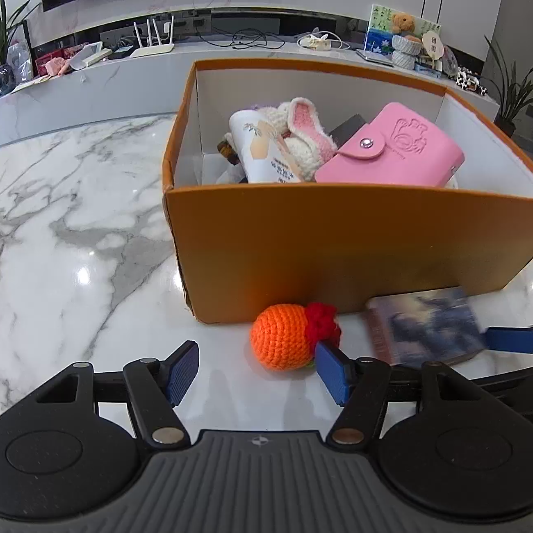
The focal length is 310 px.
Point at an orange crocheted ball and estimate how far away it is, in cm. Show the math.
Pixel: (285, 338)
Endpoints: (249, 340), (340, 332)
Span in the image = sqrt((340 - 249)^2 + (340 - 332)^2) = 91 px
Physical span ≈ 5.2 cm
Depth = focal length * physical span / span in the image = 310 * 5.2 / 91 = 17.7 cm
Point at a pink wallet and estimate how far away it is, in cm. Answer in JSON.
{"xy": [392, 151], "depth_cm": 19.0}
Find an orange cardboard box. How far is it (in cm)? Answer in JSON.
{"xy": [361, 241], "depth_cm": 14.7}
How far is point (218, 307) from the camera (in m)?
0.186
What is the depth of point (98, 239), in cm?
24.8
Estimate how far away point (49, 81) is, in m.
0.984
